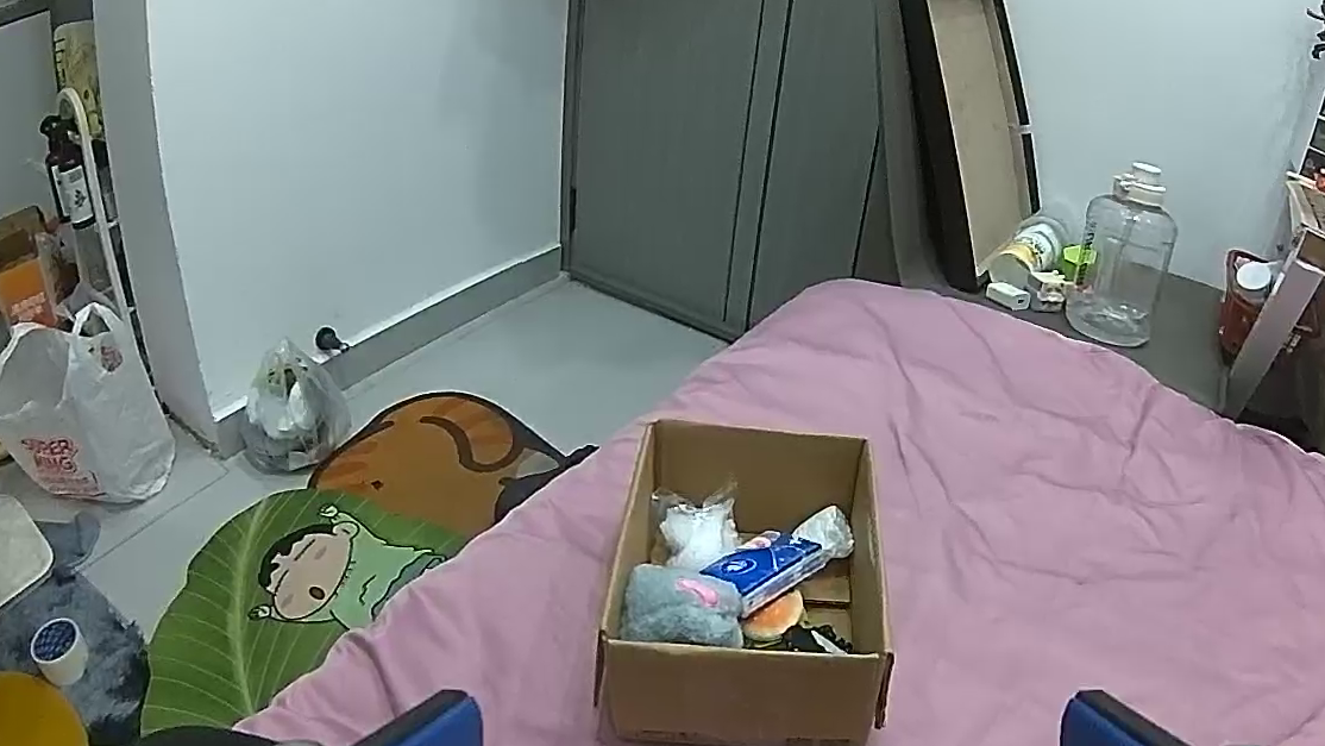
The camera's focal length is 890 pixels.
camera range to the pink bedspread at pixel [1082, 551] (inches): 26.2
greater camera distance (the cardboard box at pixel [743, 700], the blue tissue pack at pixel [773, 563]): blue tissue pack
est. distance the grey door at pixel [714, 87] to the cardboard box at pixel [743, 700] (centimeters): 137.1
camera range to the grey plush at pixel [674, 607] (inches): 18.3
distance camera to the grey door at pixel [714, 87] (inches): 60.3
